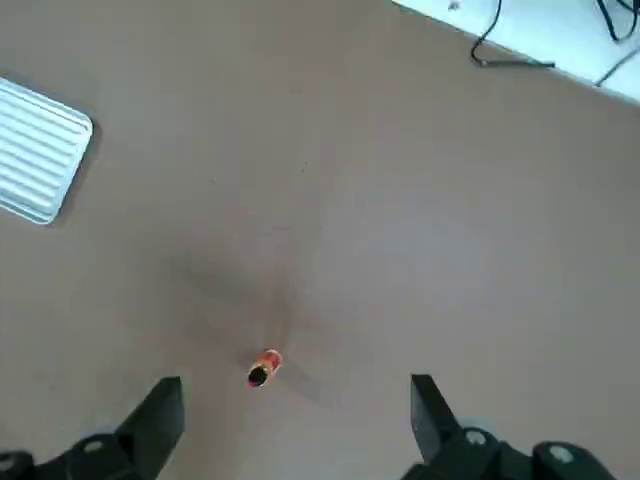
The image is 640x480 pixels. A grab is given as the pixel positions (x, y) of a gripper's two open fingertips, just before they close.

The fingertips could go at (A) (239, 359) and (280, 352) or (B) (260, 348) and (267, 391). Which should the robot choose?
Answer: B

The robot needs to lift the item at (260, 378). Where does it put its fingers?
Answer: [[260, 344], [267, 395]]

